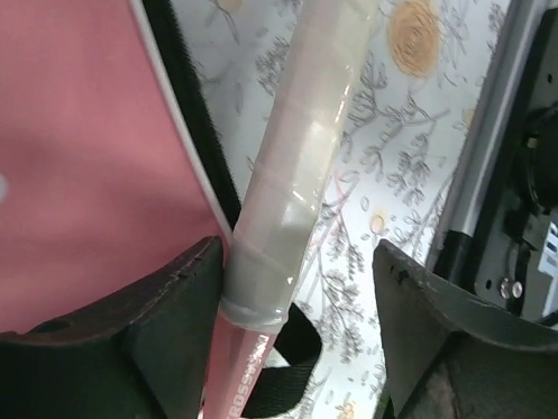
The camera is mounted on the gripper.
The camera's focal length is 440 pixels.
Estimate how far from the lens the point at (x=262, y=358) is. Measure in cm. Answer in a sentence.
The estimated depth of the point at (x=262, y=358) from the camera is 14.4 cm.

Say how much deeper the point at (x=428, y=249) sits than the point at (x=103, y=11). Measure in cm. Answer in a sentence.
The range offset of the point at (x=428, y=249) beyond the point at (x=103, y=11) is 11.6 cm.

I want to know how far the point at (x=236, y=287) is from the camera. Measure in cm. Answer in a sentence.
The point at (x=236, y=287) lies at roughly 13.9 cm from the camera.

